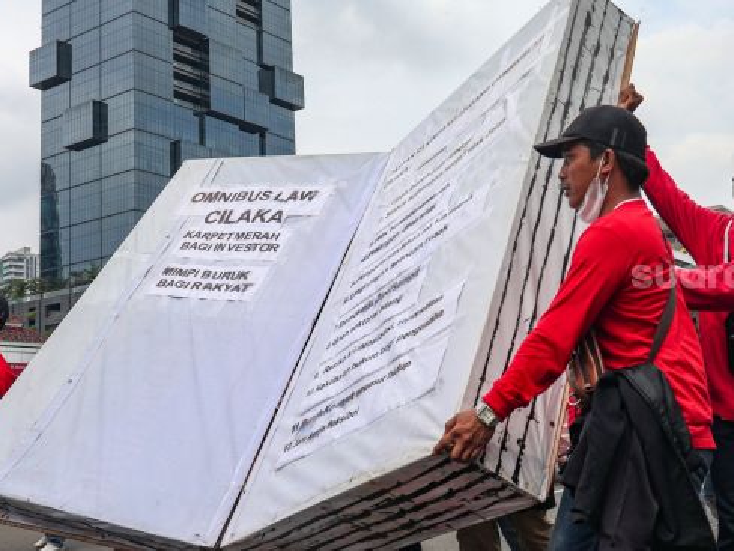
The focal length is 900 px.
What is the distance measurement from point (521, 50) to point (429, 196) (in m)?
0.63

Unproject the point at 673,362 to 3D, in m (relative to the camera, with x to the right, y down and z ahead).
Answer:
(0.76, 0.22, 2.23)

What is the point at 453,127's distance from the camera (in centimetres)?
350

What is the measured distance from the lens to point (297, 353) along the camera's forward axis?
10.4 feet

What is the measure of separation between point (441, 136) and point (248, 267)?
928mm

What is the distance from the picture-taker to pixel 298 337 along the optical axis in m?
3.24

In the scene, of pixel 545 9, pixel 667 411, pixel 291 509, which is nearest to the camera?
pixel 667 411

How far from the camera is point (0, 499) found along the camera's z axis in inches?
123

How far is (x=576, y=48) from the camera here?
2971 mm

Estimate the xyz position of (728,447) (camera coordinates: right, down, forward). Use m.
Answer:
(1.21, 0.58, 3.00)

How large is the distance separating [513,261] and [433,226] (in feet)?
1.63

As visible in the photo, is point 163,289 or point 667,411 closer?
point 667,411

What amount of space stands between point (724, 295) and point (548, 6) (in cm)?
118

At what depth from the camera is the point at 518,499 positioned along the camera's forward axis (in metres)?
2.31

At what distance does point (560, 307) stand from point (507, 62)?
1415 millimetres

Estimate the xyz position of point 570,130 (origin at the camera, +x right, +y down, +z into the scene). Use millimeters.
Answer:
(551, -392, 2430)

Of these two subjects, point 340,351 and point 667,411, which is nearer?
point 667,411

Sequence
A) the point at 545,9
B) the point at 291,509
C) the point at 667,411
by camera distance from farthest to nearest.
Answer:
1. the point at 545,9
2. the point at 291,509
3. the point at 667,411

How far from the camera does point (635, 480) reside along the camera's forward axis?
205 cm

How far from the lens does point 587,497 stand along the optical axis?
2.10 meters

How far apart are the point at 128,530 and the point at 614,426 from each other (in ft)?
5.14

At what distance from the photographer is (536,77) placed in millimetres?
2934

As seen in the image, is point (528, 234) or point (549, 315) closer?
point (549, 315)
